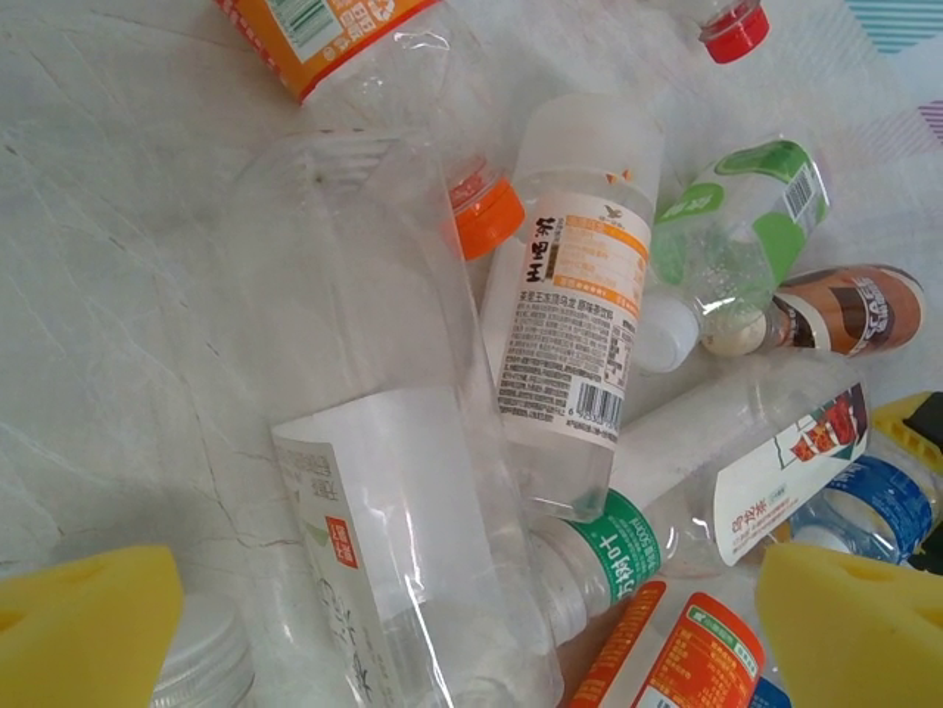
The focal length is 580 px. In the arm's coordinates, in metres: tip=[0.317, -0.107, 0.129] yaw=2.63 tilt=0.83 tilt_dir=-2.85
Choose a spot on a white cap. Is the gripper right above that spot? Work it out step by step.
White cap: pixel (581, 132)
Going straight down, the gripper lands at: (252, 500)
Error right in the image ≈ 0.099 m
Error up in the image ≈ 0.129 m
Image right, in the arm's axes = (cos(yaw), sin(yaw)) = (cos(2.63), sin(2.63)) = (-0.872, 0.490)
Image up, in the arm's axes = (-sin(yaw), cos(yaw)) = (-0.490, -0.872)
Move = error right × image right + error up × image up = 0.099 × (-0.872, 0.490) + 0.129 × (-0.490, -0.872) = (-0.150, -0.064) m
New position = tip + move = (0.317, -0.107) + (-0.150, -0.064) = (0.167, -0.171) m
Length of the move = √((-0.150)² + (-0.064)²) = 0.163 m
Lined up (within 0.02 m)? 0.163 ≥ 0.02, so no
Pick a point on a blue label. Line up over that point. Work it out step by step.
Blue label: pixel (873, 480)
Going straight down, the gripper lands at: (252, 500)
Error right in the image ≈ 0.344 m
Error up in the image ≈ -0.014 m (as if seen from straight overhead; perspective puts the point's pixel above the landing spot)
Image right, in the arm's axes = (cos(yaw), sin(yaw)) = (cos(2.63), sin(2.63)) = (-0.872, 0.490)
Image up, in the arm's axes = (-sin(yaw), cos(yaw)) = (-0.490, -0.872)
Move = error right × image right + error up × image up = 0.344 × (-0.872, 0.490) + (-0.014) × (-0.490, -0.872) = (-0.293, 0.181) m
New position = tip + move = (0.317, -0.107) + (-0.293, 0.181) = (0.024, 0.074) m
Length of the move = √((-0.293)² + 0.181²) = 0.344 m
Lined up before the move (within 0.02 m)? 0.344 ≥ 0.02, so no
